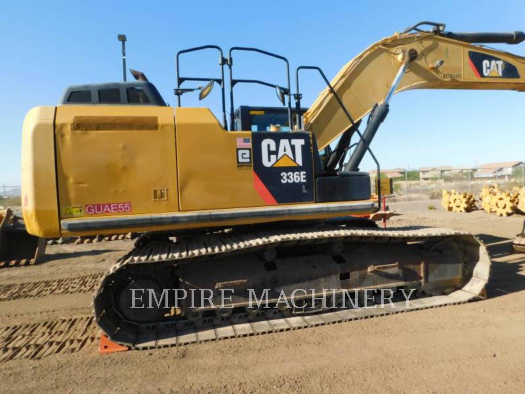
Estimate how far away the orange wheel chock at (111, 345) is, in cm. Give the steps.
Edges: (101, 335), (128, 350)
Physical span ≈ 32.6 cm
Apparent span = √((128 − 101)² + (350 − 335)²) = 31 px
Focal length ≈ 350 px
Depth = focal length × physical span / apparent span = 350 × 32.6 / 31 = 368.1 cm
